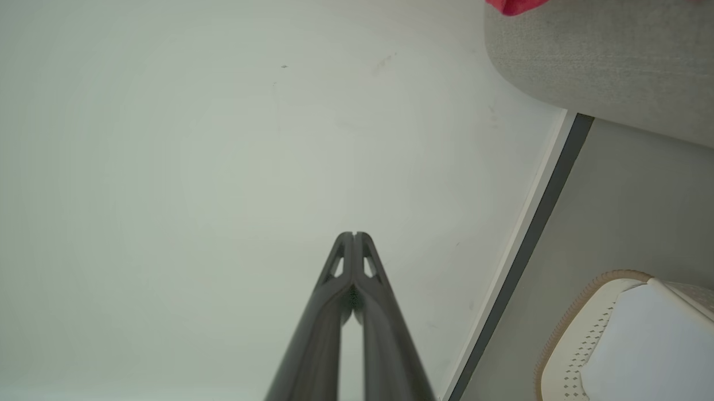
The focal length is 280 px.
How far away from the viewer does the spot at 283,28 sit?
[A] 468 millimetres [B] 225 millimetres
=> [A]
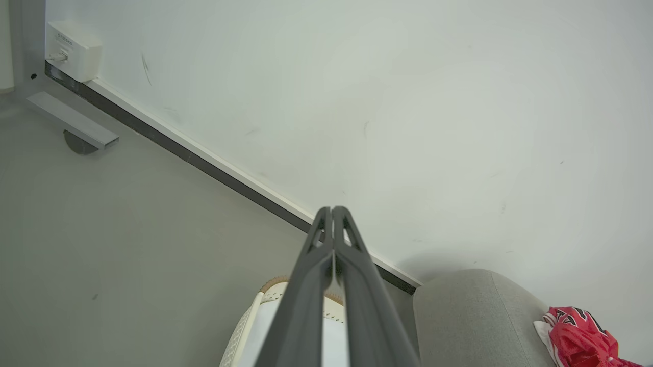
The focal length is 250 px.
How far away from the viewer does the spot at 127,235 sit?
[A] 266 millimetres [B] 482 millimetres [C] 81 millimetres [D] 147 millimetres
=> [B]
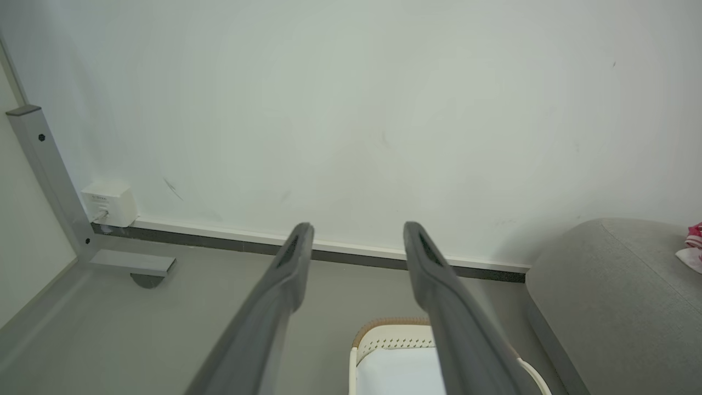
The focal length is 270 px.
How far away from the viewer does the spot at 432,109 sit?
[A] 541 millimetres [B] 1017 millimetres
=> [A]
